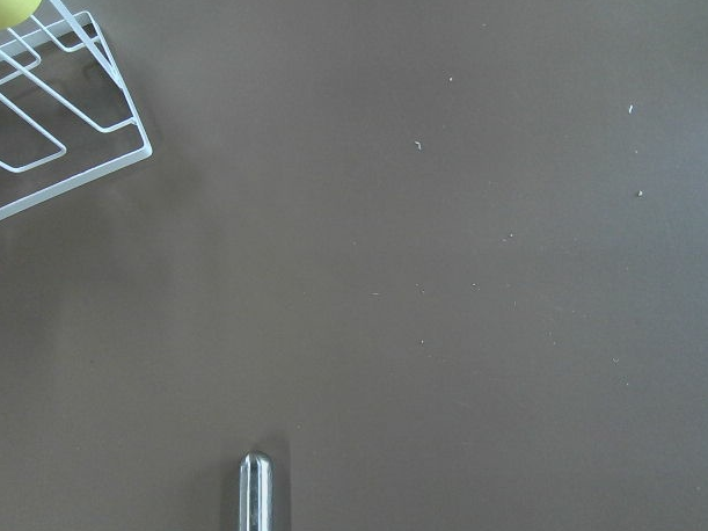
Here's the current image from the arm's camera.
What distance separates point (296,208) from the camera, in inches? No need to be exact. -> 17 in
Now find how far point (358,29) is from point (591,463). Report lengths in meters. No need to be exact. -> 0.38 m
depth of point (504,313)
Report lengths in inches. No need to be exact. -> 16 in
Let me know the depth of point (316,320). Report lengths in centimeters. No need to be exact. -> 40 cm
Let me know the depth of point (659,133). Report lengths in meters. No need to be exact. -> 0.44 m
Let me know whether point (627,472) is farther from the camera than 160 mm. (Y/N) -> Y
